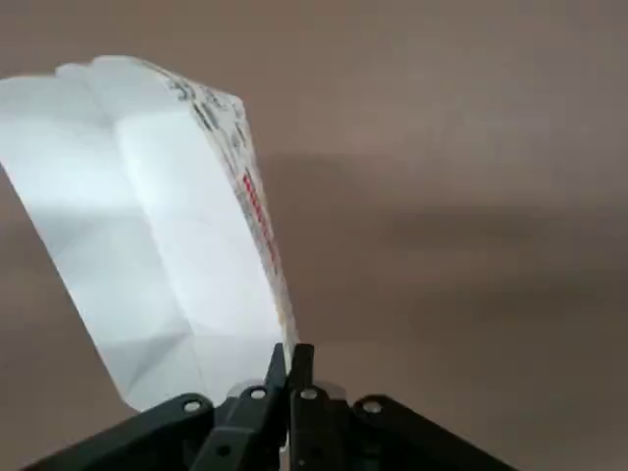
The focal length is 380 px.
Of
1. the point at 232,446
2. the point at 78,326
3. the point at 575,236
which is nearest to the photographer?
the point at 232,446

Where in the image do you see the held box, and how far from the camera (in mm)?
(166, 227), 186 mm

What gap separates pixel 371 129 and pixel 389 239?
0.08 m

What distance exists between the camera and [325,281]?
10.64 inches

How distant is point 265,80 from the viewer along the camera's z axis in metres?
0.24

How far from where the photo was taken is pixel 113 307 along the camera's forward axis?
7.80 inches

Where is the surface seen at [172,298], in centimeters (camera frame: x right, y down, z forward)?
(-7.6, 3.1, 20.1)

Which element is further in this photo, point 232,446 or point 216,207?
point 216,207

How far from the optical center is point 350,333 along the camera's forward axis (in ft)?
0.92

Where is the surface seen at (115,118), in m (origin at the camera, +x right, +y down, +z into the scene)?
(-0.088, -0.054, 0.166)

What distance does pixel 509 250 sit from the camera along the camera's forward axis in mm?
283

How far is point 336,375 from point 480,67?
9.47 inches

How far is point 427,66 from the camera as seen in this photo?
0.837 feet

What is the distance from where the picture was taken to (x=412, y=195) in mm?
268

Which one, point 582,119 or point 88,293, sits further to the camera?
point 582,119

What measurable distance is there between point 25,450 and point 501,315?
36.0 centimetres

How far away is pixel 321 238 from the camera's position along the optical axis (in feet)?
0.87

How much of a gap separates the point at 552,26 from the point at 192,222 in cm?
26.5
